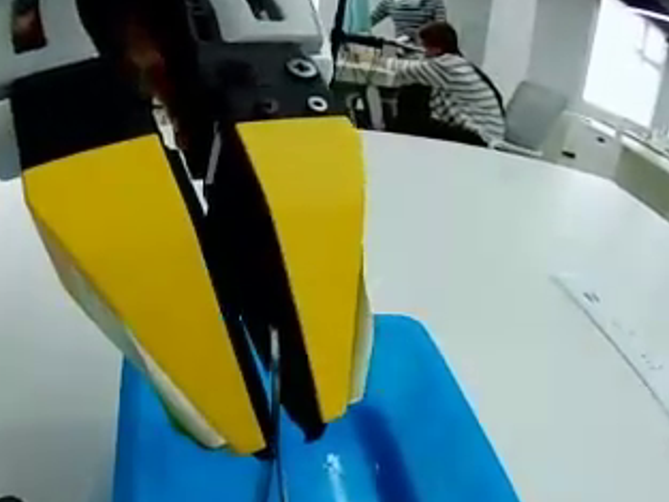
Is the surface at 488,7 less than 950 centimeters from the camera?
yes
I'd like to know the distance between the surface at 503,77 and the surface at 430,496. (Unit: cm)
417.3 centimeters
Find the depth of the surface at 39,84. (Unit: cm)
6.0 centimeters
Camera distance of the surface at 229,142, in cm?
6.7 centimeters
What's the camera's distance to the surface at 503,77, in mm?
3665 millimeters
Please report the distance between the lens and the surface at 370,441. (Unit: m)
0.189 meters
